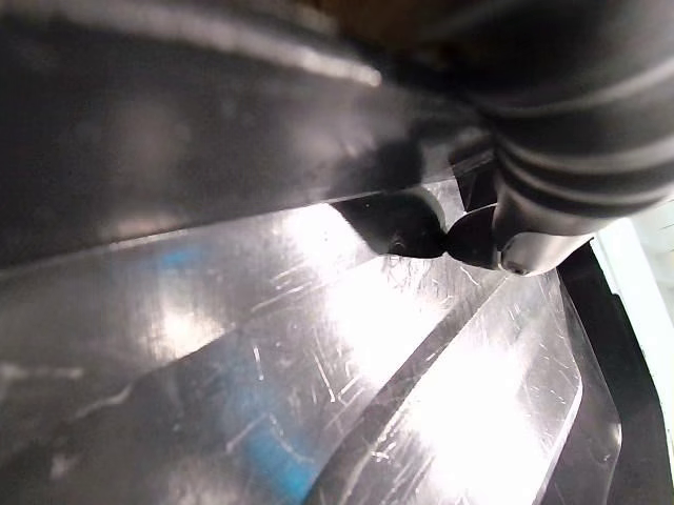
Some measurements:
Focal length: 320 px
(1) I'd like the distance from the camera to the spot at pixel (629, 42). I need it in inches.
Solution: 1.7
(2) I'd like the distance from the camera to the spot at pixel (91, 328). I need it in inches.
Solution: 2.8
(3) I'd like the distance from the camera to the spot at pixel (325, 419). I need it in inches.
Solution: 3.8
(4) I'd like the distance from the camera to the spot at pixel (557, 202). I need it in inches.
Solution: 2.6
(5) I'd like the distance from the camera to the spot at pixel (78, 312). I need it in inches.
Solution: 2.8
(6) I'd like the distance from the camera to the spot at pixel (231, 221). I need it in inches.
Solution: 3.7
